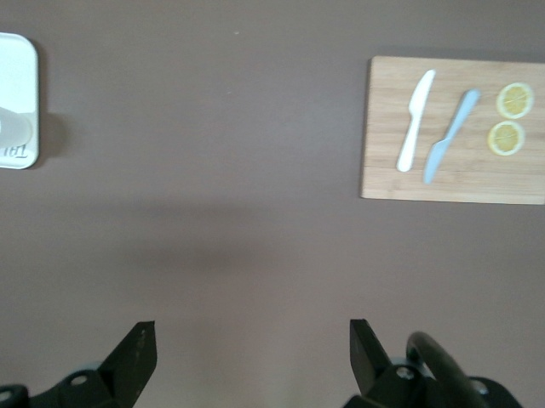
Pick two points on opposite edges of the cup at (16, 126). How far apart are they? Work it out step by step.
Actual size ≈ 5.6 cm
Edges: (16, 113), (16, 146)
Size in pixels = 146 − 113 = 33 px
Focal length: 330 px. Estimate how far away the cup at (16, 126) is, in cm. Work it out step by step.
Depth = focal length × actual size / size in pixels = 330 × 5.6 / 33 = 56.0 cm
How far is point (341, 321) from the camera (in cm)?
61.9
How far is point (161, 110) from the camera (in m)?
0.56
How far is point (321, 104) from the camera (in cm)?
56.6
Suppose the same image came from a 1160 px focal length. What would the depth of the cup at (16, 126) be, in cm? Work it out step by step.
Depth = focal length × actual size / size in pixels = 1160 × 5.6 / 33 = 196.8 cm
